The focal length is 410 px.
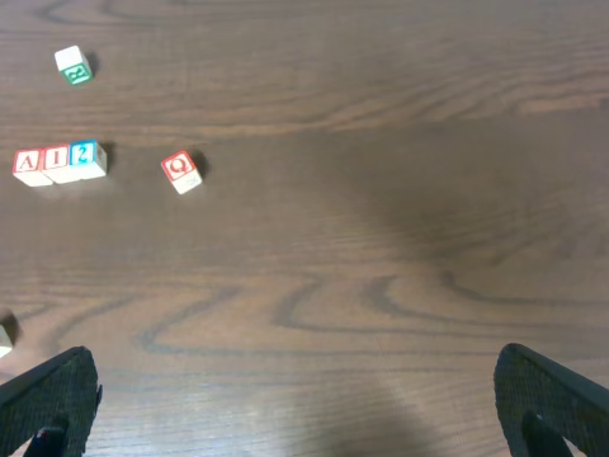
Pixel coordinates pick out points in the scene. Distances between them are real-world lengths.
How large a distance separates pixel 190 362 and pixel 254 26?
0.433m

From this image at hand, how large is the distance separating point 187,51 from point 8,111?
24.1cm

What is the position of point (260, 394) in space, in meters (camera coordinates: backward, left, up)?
(-0.387, 0.041, -0.156)

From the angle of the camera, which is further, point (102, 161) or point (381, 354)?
point (102, 161)

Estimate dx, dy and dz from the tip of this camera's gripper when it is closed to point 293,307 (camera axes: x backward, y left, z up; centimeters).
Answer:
(-32.0, 0.7, -4.5)

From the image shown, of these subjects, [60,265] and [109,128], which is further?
[109,128]

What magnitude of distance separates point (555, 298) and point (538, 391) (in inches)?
15.47

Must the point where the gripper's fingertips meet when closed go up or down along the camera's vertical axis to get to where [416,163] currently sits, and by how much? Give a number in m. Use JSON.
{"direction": "up", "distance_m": 0.108}

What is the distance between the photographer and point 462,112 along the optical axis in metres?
0.493

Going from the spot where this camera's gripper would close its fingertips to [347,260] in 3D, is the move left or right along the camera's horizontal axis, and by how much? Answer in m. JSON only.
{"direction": "right", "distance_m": 0.047}

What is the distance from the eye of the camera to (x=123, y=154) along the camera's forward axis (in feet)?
1.582

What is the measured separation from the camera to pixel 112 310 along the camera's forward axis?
417 mm

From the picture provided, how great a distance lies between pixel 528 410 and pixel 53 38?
26.69 inches

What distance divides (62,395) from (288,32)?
54.8 cm

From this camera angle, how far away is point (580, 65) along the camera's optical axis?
514 millimetres

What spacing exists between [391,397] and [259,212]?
228 mm

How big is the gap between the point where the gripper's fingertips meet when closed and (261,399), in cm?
31.8

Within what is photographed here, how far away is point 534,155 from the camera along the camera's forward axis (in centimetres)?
47.0

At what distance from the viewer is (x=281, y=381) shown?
1.280 feet

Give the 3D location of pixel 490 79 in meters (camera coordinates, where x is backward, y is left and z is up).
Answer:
(-0.509, -0.227, 0.183)

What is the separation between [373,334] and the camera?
40.4cm

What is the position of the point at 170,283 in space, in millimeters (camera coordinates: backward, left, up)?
(-425, 140, -58)

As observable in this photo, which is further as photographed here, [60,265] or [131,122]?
[131,122]

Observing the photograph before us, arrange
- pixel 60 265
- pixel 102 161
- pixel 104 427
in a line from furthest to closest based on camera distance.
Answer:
1. pixel 102 161
2. pixel 60 265
3. pixel 104 427

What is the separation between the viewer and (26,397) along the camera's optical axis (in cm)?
7.3

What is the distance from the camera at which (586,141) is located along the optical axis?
47.6 cm

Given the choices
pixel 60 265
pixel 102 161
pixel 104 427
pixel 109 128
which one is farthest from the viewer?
pixel 109 128
